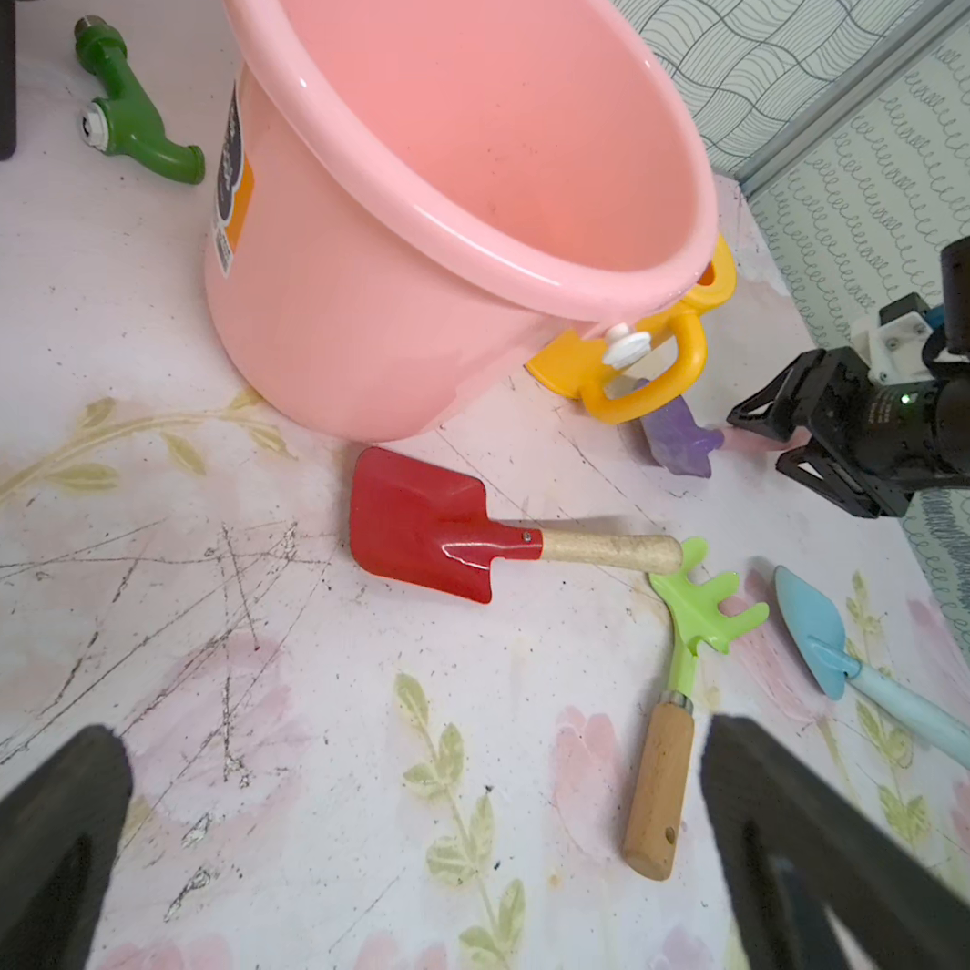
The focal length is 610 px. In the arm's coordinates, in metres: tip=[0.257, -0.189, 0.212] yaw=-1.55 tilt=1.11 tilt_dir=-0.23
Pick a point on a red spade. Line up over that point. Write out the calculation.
Red spade: at (420, 526)
Where the gripper would land: (195, 809)
Error right in the image ≈ 0.093 m
Error up in the image ≈ 0.124 m
Image right, in the arm's axes = (cos(yaw), sin(yaw)) = (cos(-1.55), sin(-1.55)) = (0.021, -1.000)
Image up, in the arm's axes = (-sin(yaw), cos(yaw)) = (1.000, 0.021)
Move = error right × image right + error up × image up = 0.093 × (0.021, -1.000) + 0.124 × (1.000, 0.021) = (0.126, -0.090) m
Goal = tip + move = (0.257, -0.189) + (0.126, -0.090) = (0.383, -0.279) m
Distance to move = √(0.126² + (-0.090)²) = 0.155 m
Already lined up (within 0.02 m)? 0.155 ≥ 0.02, so no
